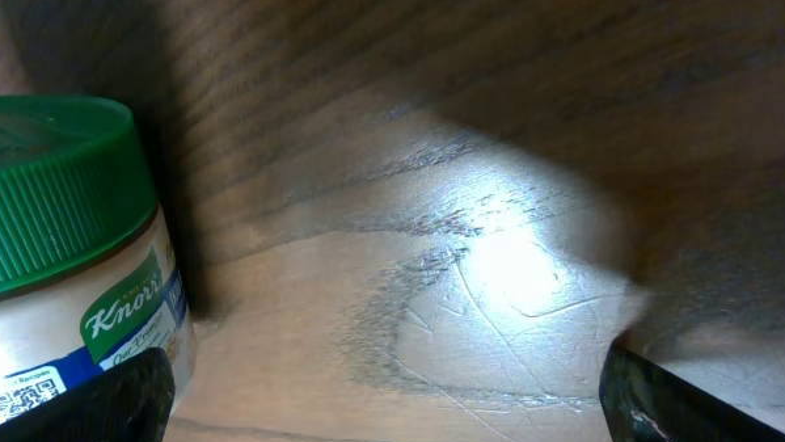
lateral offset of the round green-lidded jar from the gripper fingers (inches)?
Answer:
Left: 2.4 inches
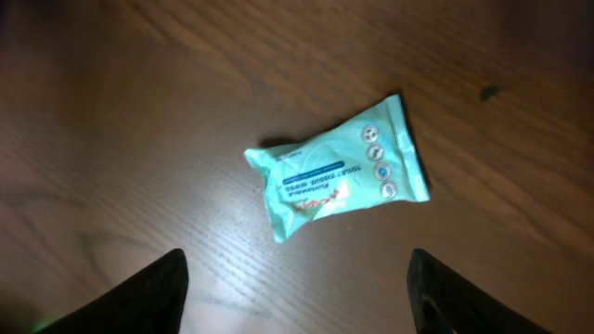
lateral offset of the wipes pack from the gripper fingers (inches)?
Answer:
Right: 1.6 inches
